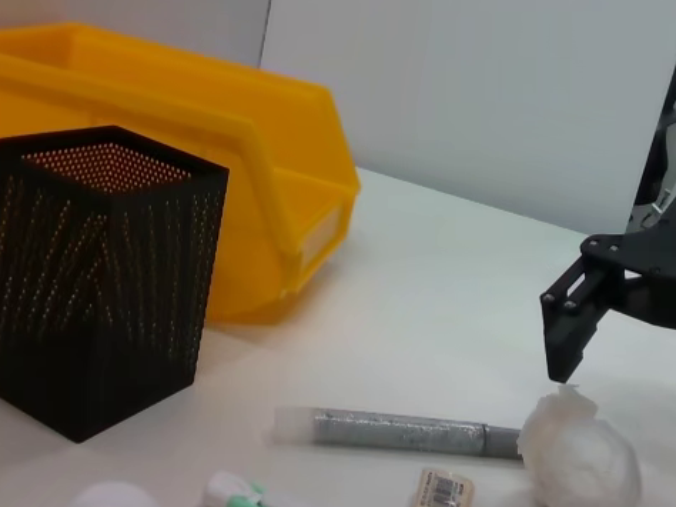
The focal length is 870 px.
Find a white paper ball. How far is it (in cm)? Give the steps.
Position in the image: (582, 457)
Edges: (518, 449), (633, 449)
Size in pixels = 633 - 518 = 115 px
Physical size ~ 4.9 cm
Distance from the camera = focal length * physical size / size in pixels = 870 * 4.9 / 115 = 37.1 cm
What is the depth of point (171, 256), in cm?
37.1
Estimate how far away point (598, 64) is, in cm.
82.9
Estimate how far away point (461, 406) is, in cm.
45.7
